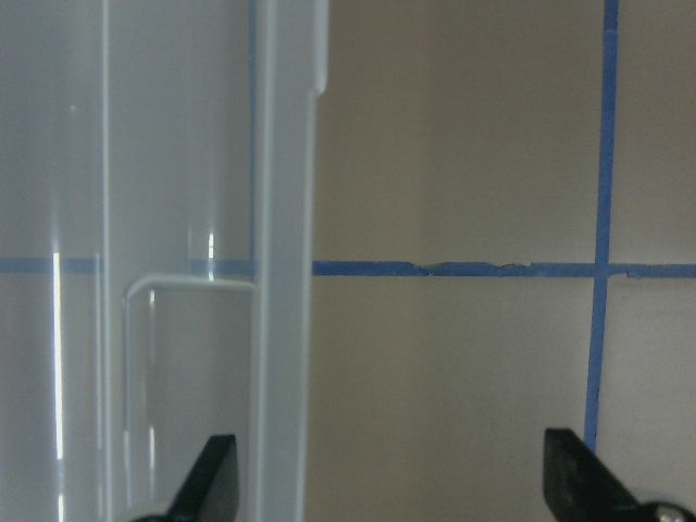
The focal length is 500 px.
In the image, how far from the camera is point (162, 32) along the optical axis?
319mm

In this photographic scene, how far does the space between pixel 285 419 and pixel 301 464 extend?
3.5 centimetres

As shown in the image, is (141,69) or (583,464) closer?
(583,464)

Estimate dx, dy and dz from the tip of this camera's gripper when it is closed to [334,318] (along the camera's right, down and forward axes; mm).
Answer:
(-25, -18, 185)

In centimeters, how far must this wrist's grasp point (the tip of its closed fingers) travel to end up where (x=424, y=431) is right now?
21.1

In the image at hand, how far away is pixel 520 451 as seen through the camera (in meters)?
0.364

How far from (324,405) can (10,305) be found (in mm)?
218

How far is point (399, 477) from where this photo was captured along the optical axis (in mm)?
359

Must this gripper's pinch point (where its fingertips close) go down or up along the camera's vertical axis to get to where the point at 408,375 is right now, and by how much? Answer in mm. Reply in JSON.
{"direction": "down", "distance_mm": 23}

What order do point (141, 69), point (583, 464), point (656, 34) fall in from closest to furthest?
1. point (583, 464)
2. point (141, 69)
3. point (656, 34)

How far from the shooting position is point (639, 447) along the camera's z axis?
0.371m

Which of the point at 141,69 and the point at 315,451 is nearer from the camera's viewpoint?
the point at 141,69

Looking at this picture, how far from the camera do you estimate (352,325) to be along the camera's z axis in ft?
1.136

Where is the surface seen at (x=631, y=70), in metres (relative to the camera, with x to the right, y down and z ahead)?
(0.190, -0.129, 0.344)

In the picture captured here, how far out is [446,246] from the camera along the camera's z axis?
0.346m

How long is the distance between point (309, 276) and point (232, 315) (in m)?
0.058

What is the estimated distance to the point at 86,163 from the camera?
323 millimetres

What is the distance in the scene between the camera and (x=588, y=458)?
12.6 cm

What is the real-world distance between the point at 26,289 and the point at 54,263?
0.084 ft

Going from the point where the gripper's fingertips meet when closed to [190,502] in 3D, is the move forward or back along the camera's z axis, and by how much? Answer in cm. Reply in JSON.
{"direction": "back", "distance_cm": 4.8}

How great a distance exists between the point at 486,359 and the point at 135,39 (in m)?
0.316

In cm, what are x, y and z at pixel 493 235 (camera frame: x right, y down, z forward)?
(9.6, -1.5, 34.8)

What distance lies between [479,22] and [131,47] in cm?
22.6

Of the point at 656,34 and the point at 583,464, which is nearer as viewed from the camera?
the point at 583,464

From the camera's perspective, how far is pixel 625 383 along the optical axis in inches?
14.39

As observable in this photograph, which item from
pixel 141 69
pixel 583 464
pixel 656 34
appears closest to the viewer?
pixel 583 464

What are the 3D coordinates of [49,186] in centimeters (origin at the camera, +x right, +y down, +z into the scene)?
(-19.6, -4.6, 32.3)
